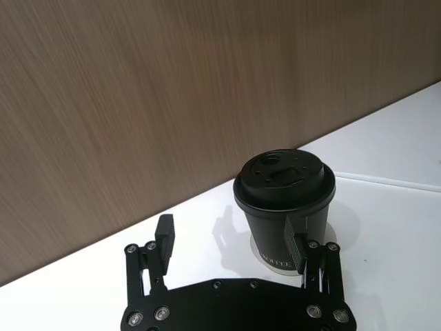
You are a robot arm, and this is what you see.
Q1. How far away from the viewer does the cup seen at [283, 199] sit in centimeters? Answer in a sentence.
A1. The image puts the cup seen at [283, 199] at a depth of 21.1 cm.

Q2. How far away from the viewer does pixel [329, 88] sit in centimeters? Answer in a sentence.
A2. The image puts pixel [329, 88] at a depth of 46.1 cm.

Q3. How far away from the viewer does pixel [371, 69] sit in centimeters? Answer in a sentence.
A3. The image puts pixel [371, 69] at a depth of 49.0 cm.

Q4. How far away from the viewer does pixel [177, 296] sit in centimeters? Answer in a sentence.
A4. The image puts pixel [177, 296] at a depth of 11.7 cm.

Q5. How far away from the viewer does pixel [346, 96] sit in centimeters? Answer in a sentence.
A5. The image puts pixel [346, 96] at a depth of 48.8 cm.

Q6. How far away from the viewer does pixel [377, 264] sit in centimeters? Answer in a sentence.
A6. The image puts pixel [377, 264] at a depth of 25.7 cm.

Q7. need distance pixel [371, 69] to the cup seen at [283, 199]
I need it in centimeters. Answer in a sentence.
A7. The straight-line distance between pixel [371, 69] and the cup seen at [283, 199] is 41.2 cm.

